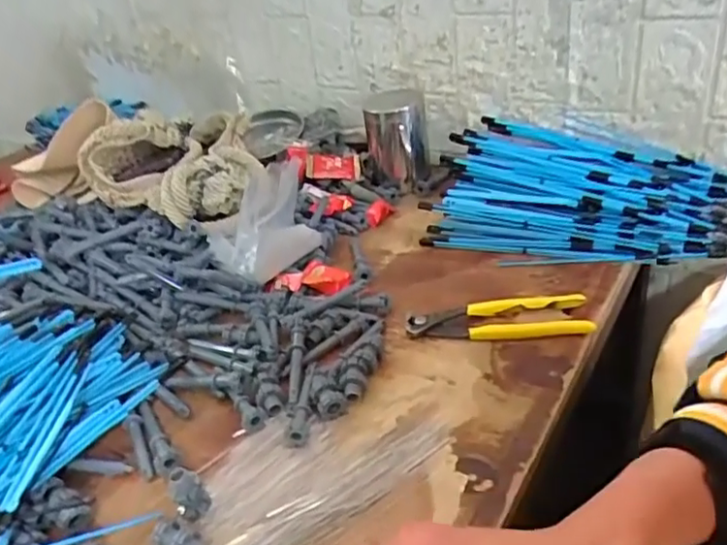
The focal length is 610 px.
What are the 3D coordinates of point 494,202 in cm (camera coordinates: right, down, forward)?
(14.8, -7.9, 68.8)

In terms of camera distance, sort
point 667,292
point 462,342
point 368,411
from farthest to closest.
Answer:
point 667,292 > point 462,342 > point 368,411

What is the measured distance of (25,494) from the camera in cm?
46.4

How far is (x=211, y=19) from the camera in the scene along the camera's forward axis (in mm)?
990

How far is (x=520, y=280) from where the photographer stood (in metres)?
0.636

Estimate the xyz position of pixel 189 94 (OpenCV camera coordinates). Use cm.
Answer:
(-31.9, -32.6, 112.0)

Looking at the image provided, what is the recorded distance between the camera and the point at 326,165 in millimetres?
841

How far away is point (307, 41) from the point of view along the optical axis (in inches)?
35.67

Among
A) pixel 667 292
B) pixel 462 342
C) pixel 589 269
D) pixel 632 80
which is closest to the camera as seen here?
pixel 462 342

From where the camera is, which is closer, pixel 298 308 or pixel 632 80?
pixel 298 308

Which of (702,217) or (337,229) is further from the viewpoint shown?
(337,229)

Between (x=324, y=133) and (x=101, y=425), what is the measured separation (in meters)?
0.497

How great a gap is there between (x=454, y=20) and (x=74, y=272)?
20.52 inches

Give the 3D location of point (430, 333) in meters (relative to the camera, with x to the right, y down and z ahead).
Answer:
(0.063, 0.057, 0.571)

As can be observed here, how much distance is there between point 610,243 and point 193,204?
0.459 meters

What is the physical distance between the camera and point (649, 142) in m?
0.711

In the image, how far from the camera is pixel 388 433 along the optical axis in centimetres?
48.4

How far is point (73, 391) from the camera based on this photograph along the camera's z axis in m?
0.529

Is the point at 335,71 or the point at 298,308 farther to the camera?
the point at 335,71

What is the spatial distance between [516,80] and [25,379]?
2.097 feet

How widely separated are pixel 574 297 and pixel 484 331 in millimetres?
95

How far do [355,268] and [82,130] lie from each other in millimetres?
418

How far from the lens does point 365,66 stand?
0.871m
